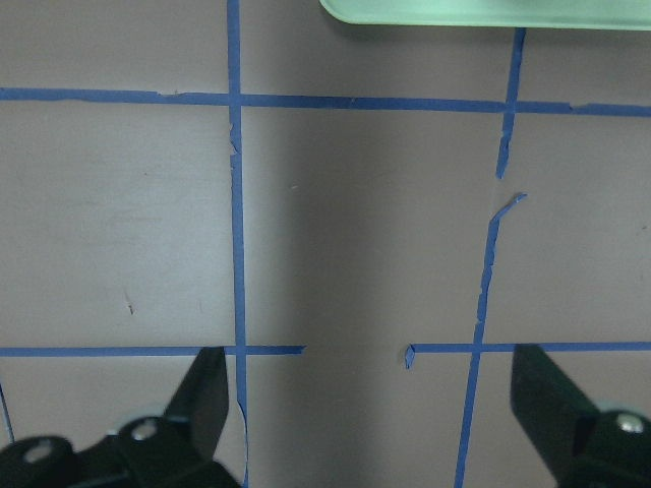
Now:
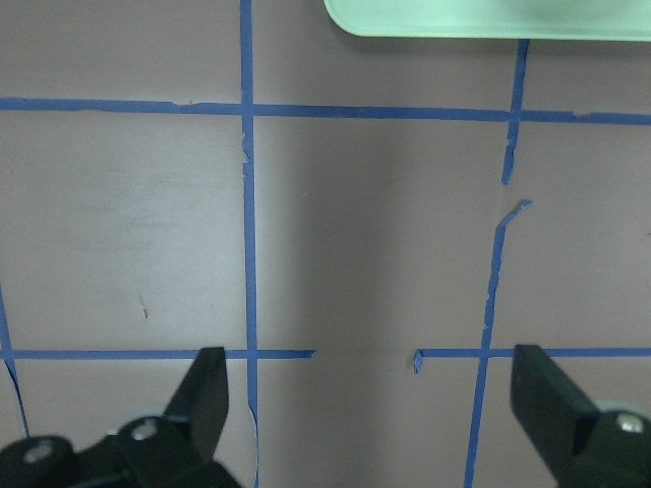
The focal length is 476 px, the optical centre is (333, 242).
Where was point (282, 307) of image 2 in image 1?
[271, 303]
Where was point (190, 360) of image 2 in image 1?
[181, 358]
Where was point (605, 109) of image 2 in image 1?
[602, 100]
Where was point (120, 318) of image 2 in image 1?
[105, 314]
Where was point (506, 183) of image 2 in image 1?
[500, 176]
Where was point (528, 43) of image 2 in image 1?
[525, 32]
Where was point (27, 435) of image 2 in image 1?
[12, 434]
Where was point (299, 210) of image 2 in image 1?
[289, 204]
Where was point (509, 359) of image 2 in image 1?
[501, 354]
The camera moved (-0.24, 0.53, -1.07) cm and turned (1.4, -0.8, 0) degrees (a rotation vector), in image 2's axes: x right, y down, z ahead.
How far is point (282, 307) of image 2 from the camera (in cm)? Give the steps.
Same point in image 1: (271, 303)
Lens distortion: small
Without the rotation = (271, 303) rotated by (-1.4, 0.8, 0) degrees = (278, 315)
Disparity in y = 315 − 307 = 8 px, too small to triangulate
Depth by eye ≈ 46.6 cm
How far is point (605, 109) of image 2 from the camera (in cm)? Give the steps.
Same point in image 1: (602, 100)
Lens distortion: small
Without the rotation = (602, 100) rotated by (-1.4, 0.8, 0) degrees = (609, 111)
Disparity in x = 609 − 605 = 4 px, too small to triangulate
Depth by eye ≈ 43.0 cm
